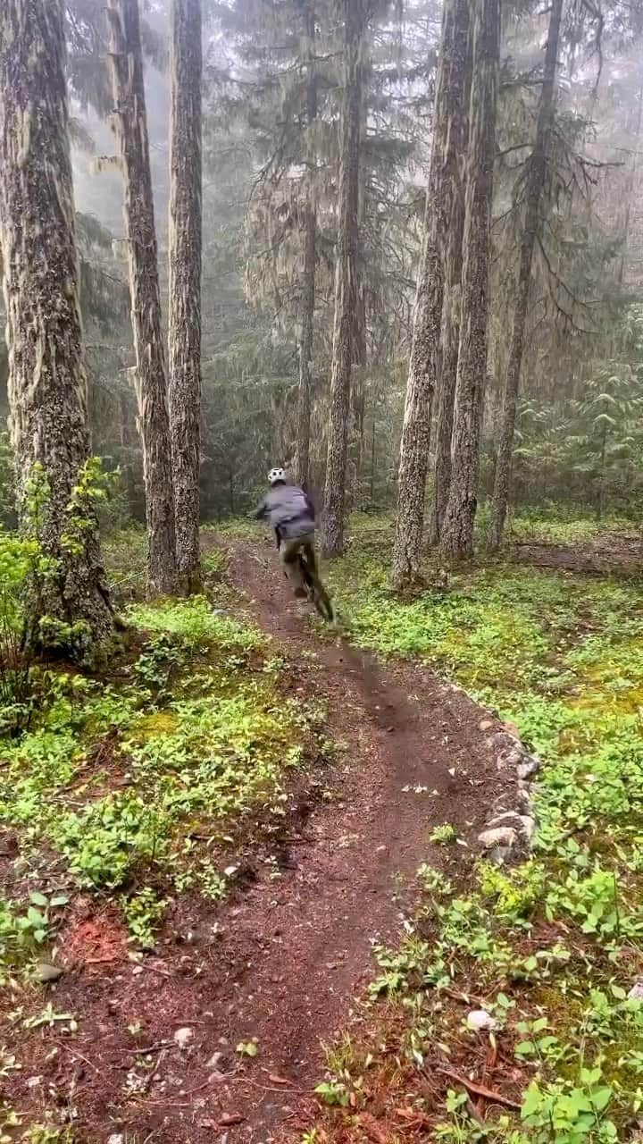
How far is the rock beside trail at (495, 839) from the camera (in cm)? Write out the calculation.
Opposite edges: (478, 839), (516, 836)
Real size ≈ 27.4 cm
Apparent size = √((516 - 478)² + (839 - 836)²) = 38 px
Focal length ≈ 660 px
Depth = focal length × real size / apparent size = 660 × 27.4 / 38 = 475.9 cm
